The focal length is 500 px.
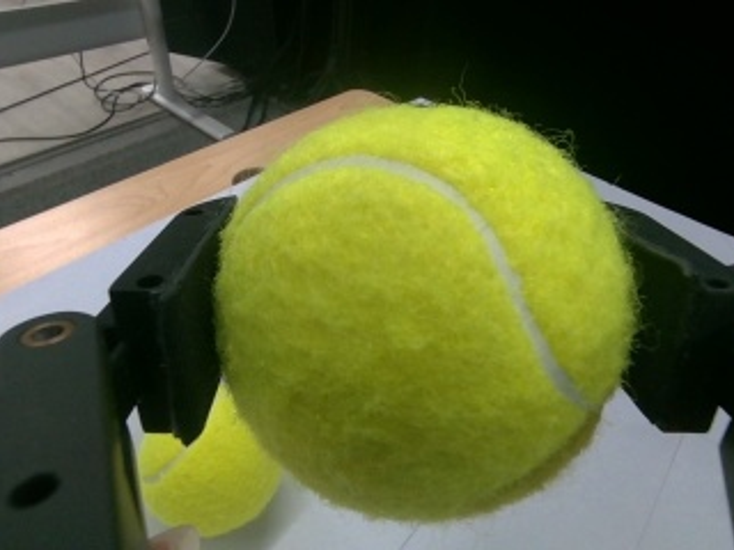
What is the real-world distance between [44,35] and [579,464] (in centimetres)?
189.8

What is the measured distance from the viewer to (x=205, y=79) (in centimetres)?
218.7

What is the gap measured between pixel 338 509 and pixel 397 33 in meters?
1.478

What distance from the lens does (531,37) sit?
106.5 centimetres

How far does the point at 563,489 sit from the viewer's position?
0.896 feet

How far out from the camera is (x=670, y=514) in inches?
10.56

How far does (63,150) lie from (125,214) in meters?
1.571

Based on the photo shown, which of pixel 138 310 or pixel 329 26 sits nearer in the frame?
pixel 138 310

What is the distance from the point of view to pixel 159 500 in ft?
0.682

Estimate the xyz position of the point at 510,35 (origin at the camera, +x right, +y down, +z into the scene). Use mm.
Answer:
(326, -545, 1121)

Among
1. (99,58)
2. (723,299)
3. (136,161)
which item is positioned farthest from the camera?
(99,58)

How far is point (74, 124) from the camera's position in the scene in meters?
1.849

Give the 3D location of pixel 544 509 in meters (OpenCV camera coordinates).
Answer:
(0.095, 0.126, 0.263)

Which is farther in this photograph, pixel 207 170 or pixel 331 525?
pixel 207 170

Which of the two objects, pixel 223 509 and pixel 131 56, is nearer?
pixel 223 509

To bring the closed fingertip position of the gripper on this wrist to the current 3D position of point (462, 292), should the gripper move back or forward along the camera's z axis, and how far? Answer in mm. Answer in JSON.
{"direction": "back", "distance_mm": 59}

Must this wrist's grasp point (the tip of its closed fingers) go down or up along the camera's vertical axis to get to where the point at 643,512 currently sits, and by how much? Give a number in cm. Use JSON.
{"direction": "down", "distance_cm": 13.4}

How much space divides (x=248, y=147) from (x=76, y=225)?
0.639 feet

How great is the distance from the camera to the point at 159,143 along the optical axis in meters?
1.816

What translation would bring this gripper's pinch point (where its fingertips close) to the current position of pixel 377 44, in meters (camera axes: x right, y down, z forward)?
(0.026, -0.707, 1.424)

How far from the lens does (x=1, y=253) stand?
39.6 centimetres

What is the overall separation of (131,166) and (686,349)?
6.093ft

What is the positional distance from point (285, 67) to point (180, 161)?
145.8cm

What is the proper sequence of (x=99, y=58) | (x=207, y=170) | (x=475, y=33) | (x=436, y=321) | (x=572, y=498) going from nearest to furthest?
1. (x=436, y=321)
2. (x=572, y=498)
3. (x=207, y=170)
4. (x=475, y=33)
5. (x=99, y=58)

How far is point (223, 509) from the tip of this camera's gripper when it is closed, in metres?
0.161

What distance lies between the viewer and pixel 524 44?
109.0 centimetres

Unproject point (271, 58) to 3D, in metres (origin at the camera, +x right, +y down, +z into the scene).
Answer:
(-0.354, -0.807, 1.853)
